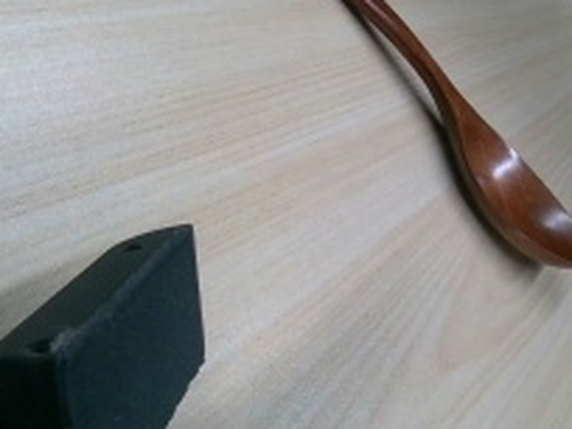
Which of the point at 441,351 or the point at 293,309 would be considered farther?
the point at 441,351

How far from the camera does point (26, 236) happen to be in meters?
0.11

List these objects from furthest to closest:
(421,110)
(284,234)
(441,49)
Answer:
(441,49) → (421,110) → (284,234)

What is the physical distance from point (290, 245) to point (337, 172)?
3.2cm

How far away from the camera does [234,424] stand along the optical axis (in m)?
0.12

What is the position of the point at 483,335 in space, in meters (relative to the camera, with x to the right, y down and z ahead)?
(0.059, 0.036, 0.175)

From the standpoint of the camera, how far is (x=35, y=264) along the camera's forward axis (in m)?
0.11

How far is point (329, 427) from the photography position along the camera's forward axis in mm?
130

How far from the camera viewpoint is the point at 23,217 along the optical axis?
0.379 ft

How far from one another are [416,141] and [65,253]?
0.402ft

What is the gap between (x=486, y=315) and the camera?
0.591 feet

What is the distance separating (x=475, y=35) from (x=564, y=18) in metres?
0.15

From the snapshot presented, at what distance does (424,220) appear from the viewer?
0.18 m

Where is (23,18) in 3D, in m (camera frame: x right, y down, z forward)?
(-0.052, -0.040, 0.135)

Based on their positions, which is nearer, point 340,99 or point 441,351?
point 441,351

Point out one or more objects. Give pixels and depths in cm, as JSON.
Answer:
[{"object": "loose spoon", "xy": [475, 133], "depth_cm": 20.3}]

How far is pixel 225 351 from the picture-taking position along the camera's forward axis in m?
0.12

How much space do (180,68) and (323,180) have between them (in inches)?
1.79
